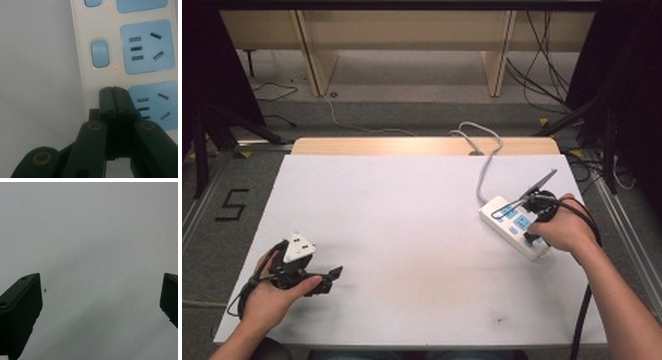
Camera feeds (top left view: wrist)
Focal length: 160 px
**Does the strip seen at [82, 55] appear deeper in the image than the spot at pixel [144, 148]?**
Yes

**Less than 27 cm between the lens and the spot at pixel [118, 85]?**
Yes

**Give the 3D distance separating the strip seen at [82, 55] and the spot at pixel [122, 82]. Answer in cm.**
Around 3.3 cm

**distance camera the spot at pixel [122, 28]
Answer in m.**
Around 0.109 m

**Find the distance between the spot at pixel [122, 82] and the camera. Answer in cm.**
Around 11.2 cm

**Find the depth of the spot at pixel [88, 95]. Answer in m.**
Around 0.115 m

